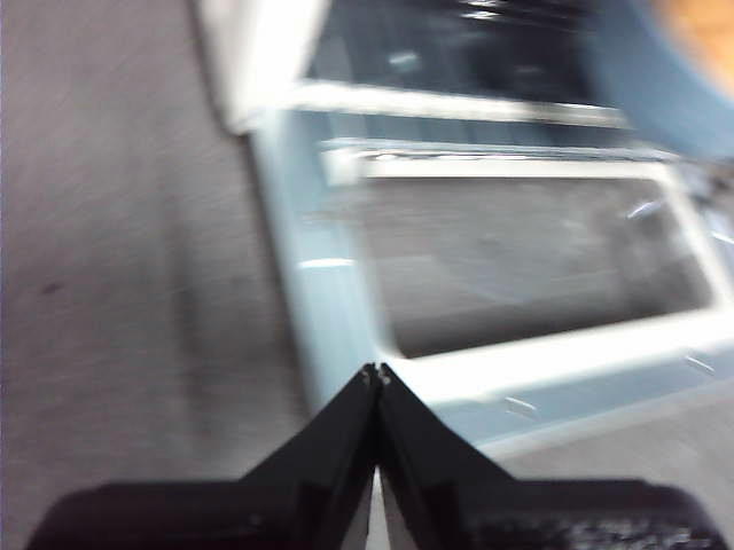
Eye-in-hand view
the spot at pixel <296, 392> camera range (cm): 23.6
Distance (the spot at pixel <296, 392>, the spot at pixel <677, 284>) (cm): 28.6
the spot at pixel <228, 79> depth value (cm): 23.8
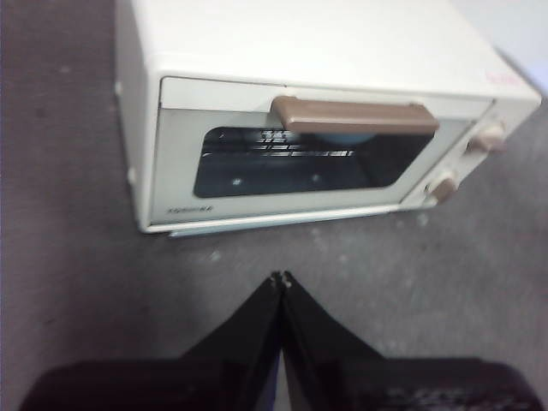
the spot at pixel <278, 267> camera range (cm): 41.9
Distance (the spot at pixel <278, 267>, the oven at pixel <317, 111>) (cm): 20.0
the oven at pixel <317, 111> depth value (cm): 27.1
